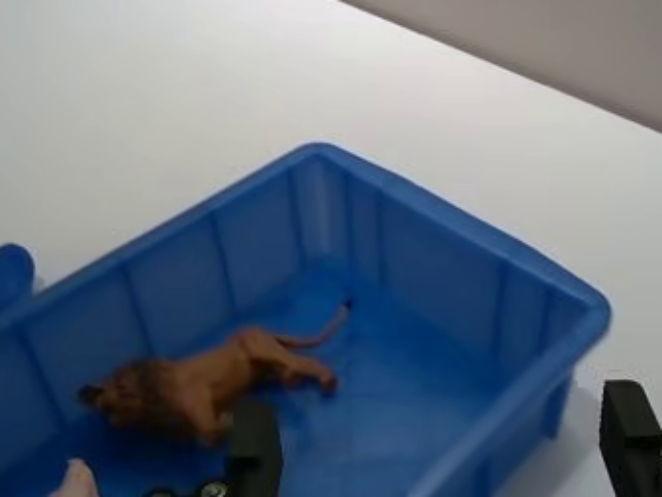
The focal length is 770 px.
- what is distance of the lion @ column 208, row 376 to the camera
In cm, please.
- about 33.9 cm
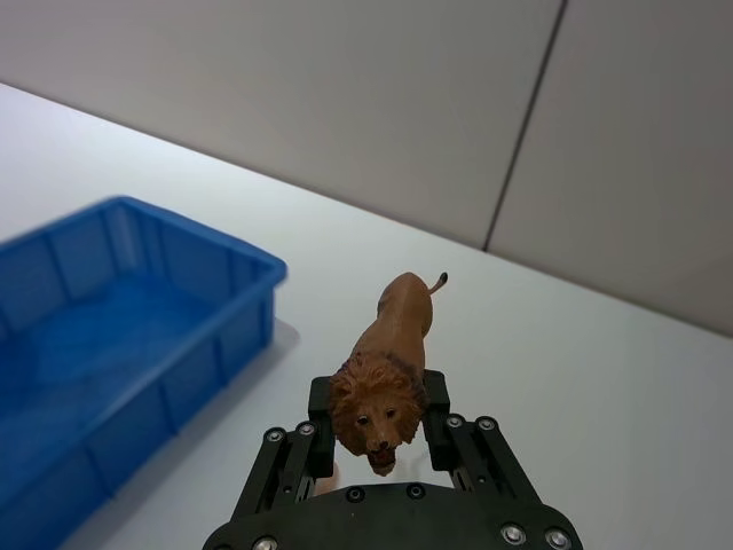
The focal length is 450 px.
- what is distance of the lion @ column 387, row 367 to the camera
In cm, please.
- about 15.5 cm
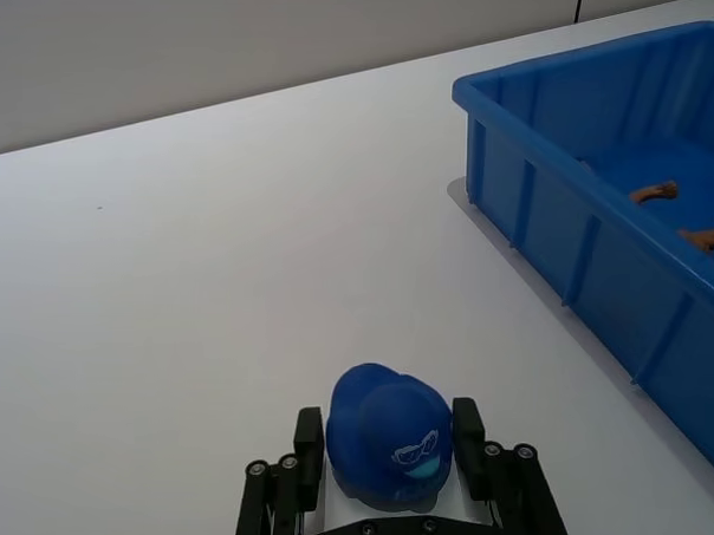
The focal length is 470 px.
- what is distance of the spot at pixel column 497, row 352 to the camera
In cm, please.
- about 20.5 cm
